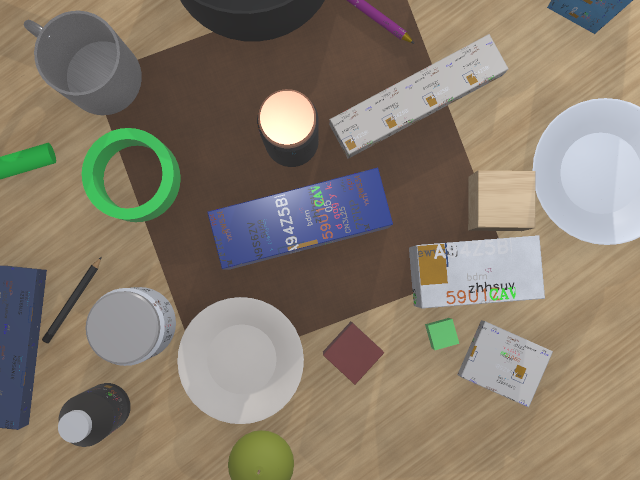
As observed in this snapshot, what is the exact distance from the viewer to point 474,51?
3.157 feet

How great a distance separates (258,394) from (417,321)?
198 millimetres

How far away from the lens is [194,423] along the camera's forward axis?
979mm

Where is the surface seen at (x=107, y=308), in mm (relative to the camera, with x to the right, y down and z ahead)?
(-218, 70, 888)

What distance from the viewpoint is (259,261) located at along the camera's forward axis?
97.7 cm

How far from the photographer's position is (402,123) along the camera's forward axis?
95.9 centimetres

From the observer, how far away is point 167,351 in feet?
3.22

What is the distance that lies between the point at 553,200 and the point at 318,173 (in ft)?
0.88

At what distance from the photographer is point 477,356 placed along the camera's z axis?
957mm

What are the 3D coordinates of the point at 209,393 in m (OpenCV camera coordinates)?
(-0.124, 0.172, 0.969)

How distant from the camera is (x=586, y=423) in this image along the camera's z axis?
98.0cm

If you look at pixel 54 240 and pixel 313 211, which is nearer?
pixel 313 211

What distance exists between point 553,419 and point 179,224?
0.48 meters

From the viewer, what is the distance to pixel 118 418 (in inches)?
36.27

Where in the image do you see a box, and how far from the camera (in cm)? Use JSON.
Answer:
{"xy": [300, 219], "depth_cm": 91.7}

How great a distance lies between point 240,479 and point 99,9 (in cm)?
55.3
